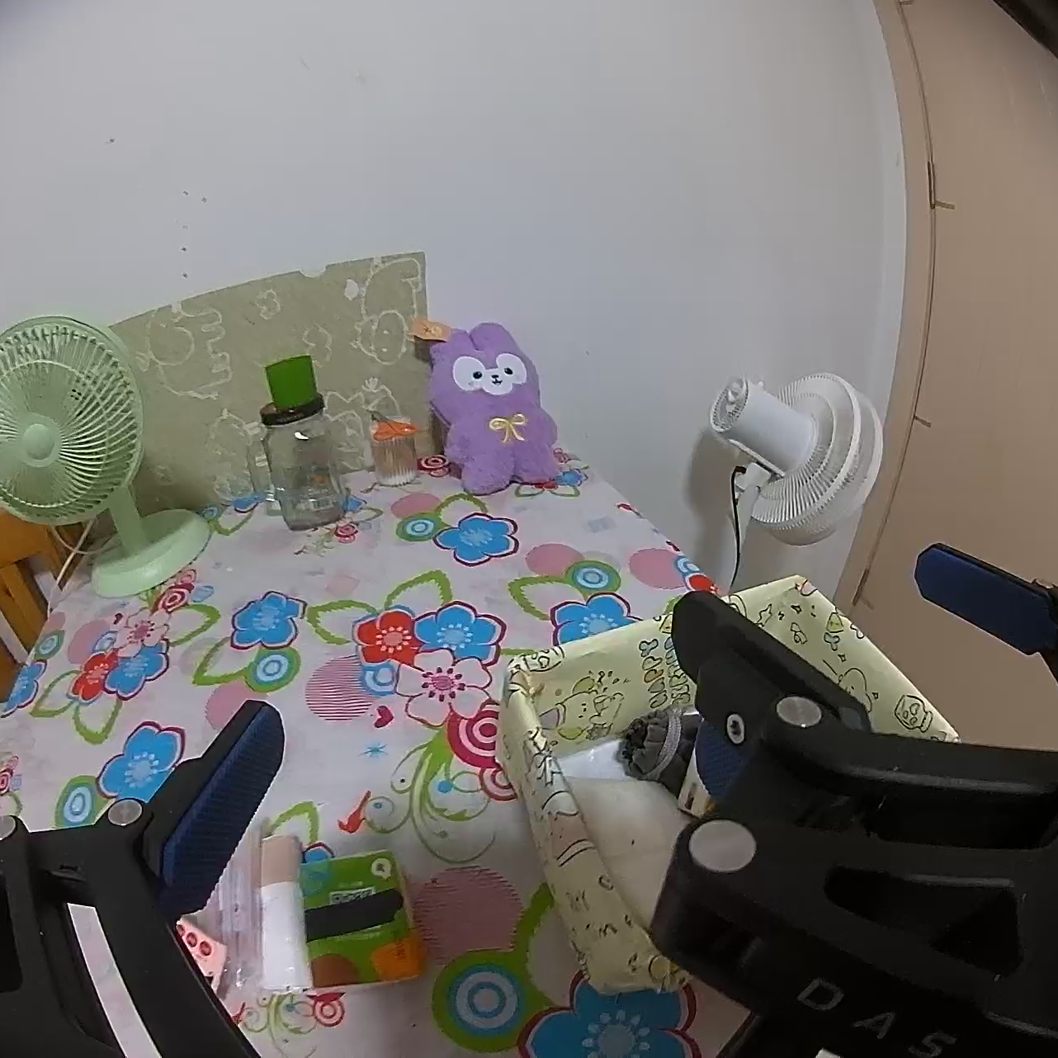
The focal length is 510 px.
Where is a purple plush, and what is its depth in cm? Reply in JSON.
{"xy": [483, 381], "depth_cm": 56.6}
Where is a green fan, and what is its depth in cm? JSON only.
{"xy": [57, 430], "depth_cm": 32.1}
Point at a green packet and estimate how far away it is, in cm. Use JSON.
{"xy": [382, 951], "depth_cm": 17.9}
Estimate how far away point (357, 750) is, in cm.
30.9
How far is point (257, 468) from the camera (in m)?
0.631
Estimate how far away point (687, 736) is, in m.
0.248
